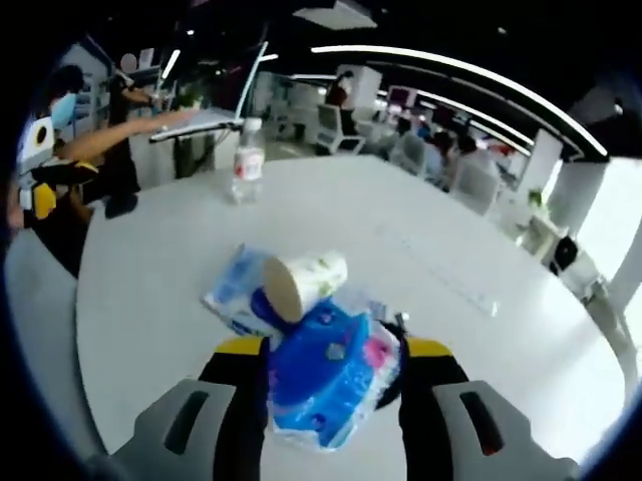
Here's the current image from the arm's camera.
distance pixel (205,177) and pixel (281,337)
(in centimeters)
48.9 cm.
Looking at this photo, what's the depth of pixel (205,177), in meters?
0.488 m.
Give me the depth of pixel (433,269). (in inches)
14.8 in.
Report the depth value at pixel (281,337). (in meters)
0.214 m.
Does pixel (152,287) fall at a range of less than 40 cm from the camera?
Yes.
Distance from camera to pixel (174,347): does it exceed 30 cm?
No.
